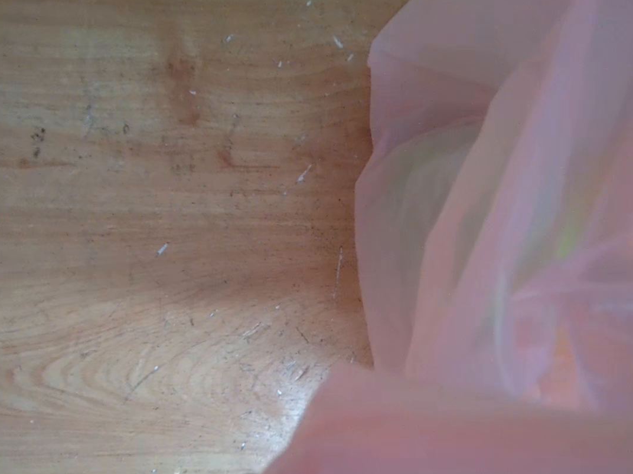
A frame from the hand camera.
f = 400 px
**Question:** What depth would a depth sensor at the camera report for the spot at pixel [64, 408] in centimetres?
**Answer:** 18.1cm

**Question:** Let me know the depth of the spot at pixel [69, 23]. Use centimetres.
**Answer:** 17.6cm

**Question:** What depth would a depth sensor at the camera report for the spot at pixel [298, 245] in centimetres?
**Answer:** 17.8cm

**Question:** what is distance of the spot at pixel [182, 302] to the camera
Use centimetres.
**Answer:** 17.9cm

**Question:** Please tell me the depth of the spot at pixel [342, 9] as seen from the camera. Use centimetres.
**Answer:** 17.4cm

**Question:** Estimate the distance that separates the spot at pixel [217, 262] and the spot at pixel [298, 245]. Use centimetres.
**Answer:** 3.5cm

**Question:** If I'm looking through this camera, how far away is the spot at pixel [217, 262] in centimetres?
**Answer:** 17.9cm

